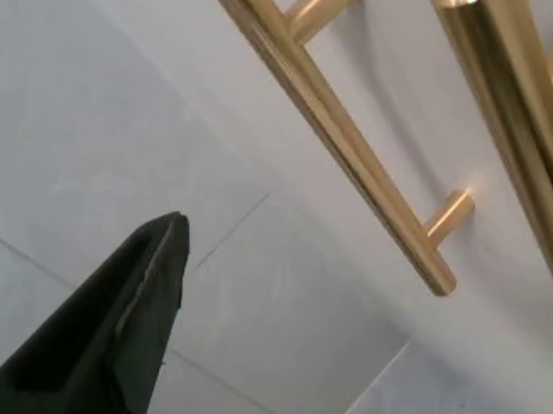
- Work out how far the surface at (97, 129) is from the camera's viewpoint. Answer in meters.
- 0.541 m
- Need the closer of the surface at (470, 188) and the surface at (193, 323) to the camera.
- The surface at (470, 188)
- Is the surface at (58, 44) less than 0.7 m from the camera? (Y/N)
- Y
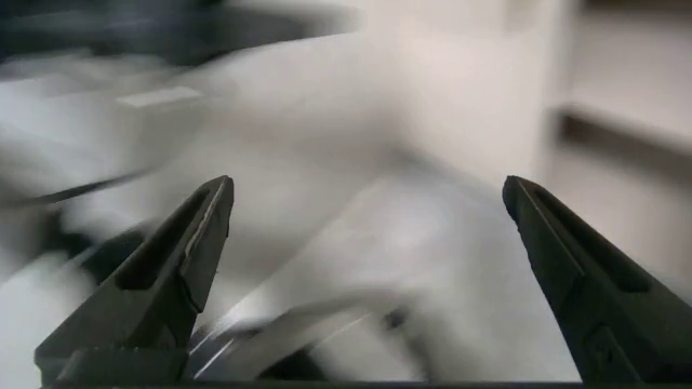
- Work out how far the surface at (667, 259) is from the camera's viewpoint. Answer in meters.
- 0.592 m
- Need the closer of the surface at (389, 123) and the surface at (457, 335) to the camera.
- The surface at (457, 335)
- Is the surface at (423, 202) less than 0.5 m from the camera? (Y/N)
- N
